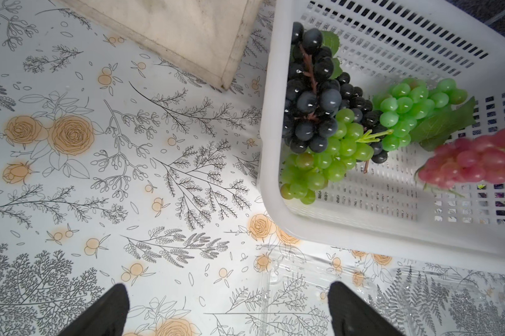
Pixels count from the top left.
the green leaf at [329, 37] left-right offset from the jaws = right 11.5 centimeters
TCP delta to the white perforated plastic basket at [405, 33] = right 22.0 centimeters, up 11.8 centimeters, forward 23.6 centimeters
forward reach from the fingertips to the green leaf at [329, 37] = 20.6 centimeters
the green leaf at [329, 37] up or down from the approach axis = up
